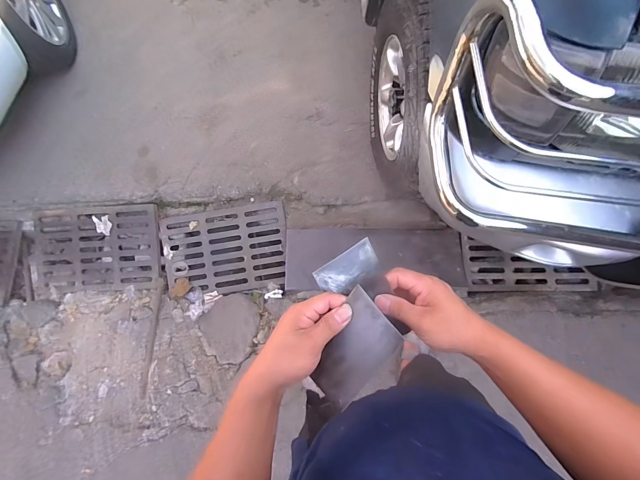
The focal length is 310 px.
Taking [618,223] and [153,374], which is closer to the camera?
[618,223]

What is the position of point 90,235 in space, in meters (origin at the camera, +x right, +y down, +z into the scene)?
(-1.146, -0.024, 1.547)

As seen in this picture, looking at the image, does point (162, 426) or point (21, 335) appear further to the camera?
point (21, 335)

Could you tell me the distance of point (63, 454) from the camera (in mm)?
1231

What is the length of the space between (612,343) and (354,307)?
5.330 feet

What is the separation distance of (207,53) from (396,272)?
6.380 feet

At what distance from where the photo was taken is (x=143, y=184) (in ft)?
5.09

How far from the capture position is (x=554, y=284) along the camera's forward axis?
1.48 m

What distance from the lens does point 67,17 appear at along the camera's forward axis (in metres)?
1.78

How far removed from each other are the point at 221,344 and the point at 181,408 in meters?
0.28

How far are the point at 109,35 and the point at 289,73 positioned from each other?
41.28 inches

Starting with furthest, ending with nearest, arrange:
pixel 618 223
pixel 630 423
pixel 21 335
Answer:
1. pixel 21 335
2. pixel 618 223
3. pixel 630 423

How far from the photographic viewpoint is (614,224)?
2.133 feet

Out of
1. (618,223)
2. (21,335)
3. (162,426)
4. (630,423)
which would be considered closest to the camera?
(630,423)

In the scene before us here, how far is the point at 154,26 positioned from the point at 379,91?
143.7 centimetres

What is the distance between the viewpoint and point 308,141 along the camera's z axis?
63.51 inches

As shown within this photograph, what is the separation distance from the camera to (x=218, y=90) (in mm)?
1689

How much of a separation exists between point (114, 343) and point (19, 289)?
58.8 centimetres

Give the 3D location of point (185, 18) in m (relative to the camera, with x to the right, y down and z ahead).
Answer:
(-0.802, -1.317, 1.845)

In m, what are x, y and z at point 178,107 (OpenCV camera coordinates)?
(-0.763, -0.717, 1.674)

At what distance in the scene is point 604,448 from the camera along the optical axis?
265mm

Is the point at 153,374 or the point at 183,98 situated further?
the point at 183,98

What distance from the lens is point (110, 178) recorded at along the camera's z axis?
5.131 feet
